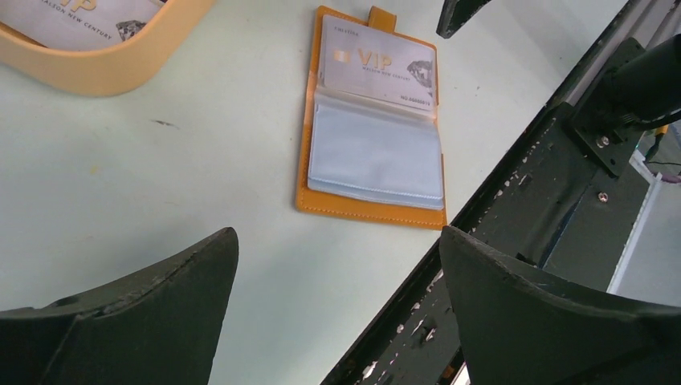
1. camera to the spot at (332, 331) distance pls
The spot at (332, 331) appears at a camera distance of 19.7 centimetres.
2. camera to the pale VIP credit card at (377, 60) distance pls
The pale VIP credit card at (377, 60) appears at a camera distance of 25.1 centimetres.
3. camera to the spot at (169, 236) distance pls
The spot at (169, 236) appears at a camera distance of 18.2 centimetres.
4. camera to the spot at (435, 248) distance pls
The spot at (435, 248) appears at a camera distance of 23.8 centimetres.
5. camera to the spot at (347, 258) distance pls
The spot at (347, 258) appears at a camera distance of 21.3 centimetres.
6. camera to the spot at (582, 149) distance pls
The spot at (582, 149) appears at a camera distance of 31.6 centimetres.
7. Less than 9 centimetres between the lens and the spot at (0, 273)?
Nope
